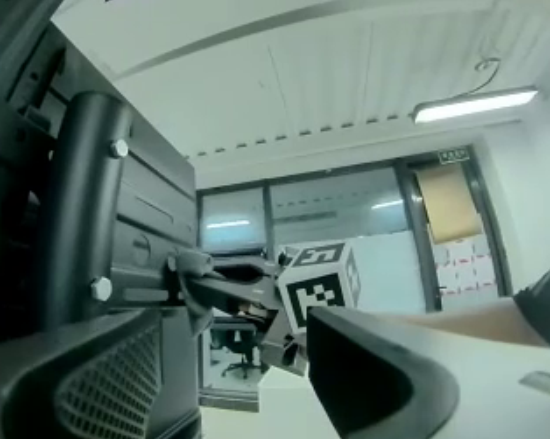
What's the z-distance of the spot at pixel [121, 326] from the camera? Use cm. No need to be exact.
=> 7
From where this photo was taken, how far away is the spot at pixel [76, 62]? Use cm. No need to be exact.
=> 27
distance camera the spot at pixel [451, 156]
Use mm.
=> 2721
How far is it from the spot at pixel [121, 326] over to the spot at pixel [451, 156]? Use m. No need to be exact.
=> 3.42
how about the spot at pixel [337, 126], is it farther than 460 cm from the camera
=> No
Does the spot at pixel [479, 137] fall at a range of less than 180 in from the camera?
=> Yes
